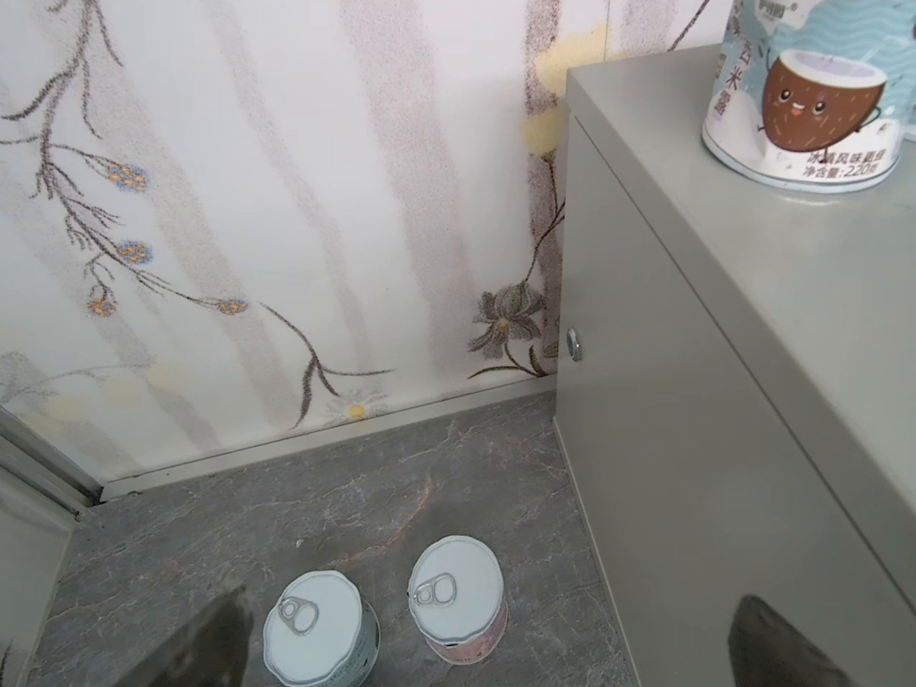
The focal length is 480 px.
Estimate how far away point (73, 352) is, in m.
0.437
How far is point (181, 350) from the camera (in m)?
0.467
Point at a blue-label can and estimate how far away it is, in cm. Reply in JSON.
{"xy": [852, 8], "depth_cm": 14.6}
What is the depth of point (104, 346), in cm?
44.3
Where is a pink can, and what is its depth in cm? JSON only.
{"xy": [459, 605], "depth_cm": 36.8}
